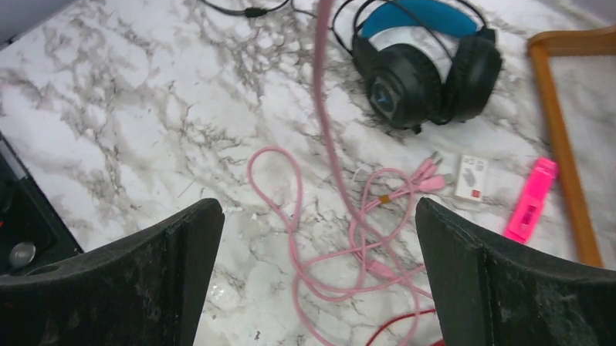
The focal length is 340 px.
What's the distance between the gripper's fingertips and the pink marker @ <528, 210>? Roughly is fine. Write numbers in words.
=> Thirteen inches.
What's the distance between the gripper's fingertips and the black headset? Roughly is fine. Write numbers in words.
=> Ten inches.
